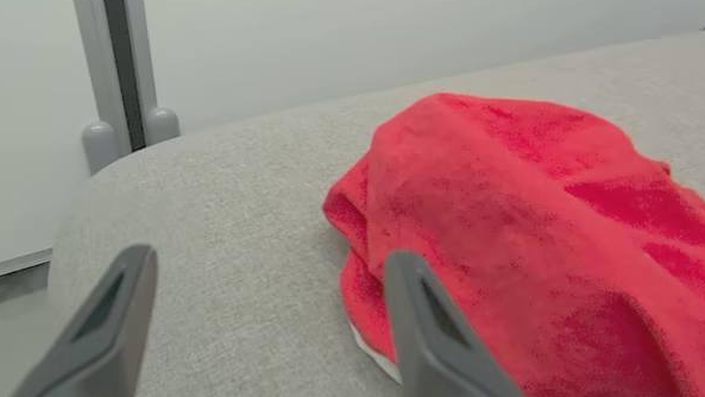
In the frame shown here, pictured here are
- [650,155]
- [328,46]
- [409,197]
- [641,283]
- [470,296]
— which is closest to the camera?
[641,283]

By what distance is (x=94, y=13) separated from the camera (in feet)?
2.016

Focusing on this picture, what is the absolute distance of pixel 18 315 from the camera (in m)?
0.723

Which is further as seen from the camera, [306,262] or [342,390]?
[306,262]

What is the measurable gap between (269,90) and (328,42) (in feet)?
0.333

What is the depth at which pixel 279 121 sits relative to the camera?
1.450 ft

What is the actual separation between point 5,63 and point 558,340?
623 mm

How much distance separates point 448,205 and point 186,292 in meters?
0.142

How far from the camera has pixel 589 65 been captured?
540 mm

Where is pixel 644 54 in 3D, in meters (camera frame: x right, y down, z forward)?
(0.260, -0.129, 0.566)

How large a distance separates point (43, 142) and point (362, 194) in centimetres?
53.0

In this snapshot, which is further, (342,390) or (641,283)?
(342,390)

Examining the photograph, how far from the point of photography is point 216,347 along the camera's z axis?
25.2cm

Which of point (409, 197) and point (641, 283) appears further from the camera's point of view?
point (409, 197)

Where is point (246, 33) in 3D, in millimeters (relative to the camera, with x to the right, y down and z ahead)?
(-133, -203, 720)

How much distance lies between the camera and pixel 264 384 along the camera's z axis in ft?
0.769

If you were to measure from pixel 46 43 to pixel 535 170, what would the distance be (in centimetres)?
57.7

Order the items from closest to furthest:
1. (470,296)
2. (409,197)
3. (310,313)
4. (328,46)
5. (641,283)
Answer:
(641,283) < (470,296) < (409,197) < (310,313) < (328,46)

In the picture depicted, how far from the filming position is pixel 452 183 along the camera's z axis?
0.214m

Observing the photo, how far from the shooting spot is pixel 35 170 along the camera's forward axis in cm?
65.7

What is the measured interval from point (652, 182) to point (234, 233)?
19.7 cm

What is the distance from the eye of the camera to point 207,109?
745mm

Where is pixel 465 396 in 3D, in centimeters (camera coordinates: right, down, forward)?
(1.4, 2.5, 7.5)
